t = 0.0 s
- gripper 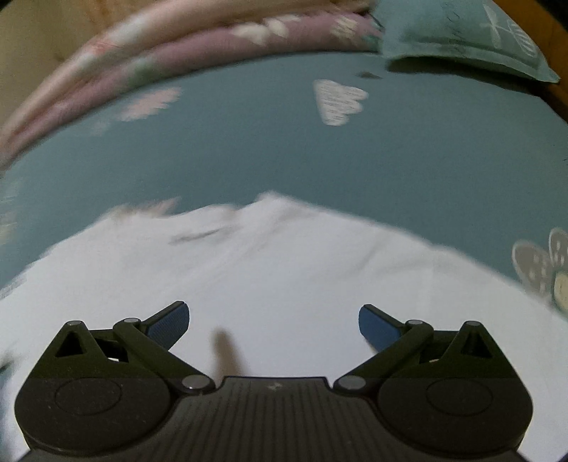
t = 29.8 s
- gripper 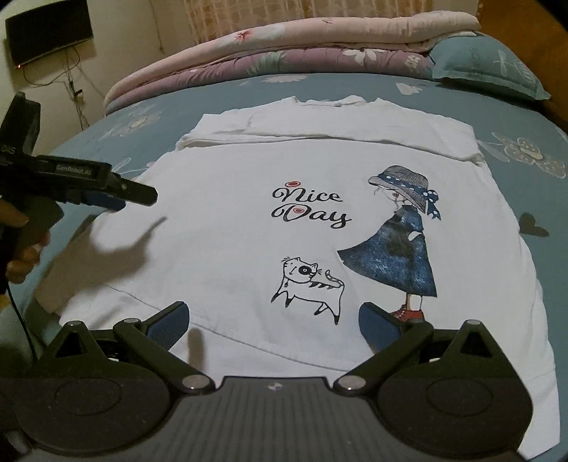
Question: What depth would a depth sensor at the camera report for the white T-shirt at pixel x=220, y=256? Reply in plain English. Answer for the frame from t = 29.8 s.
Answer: Roughly 202 mm.

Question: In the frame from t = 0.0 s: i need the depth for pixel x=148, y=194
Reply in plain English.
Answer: 300 mm or so.

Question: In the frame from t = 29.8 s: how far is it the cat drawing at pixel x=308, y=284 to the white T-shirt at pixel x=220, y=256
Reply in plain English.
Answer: About 73 mm apart.

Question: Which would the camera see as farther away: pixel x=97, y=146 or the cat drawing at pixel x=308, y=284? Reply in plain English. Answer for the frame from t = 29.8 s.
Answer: That's pixel x=97, y=146.

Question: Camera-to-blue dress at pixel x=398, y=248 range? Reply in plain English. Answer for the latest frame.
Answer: About 179 mm from the camera.

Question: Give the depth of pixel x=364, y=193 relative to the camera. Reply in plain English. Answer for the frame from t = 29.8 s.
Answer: Looks like 229 mm.

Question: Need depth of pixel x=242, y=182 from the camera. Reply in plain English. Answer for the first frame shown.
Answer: 273 mm or so.

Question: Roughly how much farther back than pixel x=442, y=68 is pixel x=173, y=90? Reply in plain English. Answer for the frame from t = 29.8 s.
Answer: 466 mm, approximately.

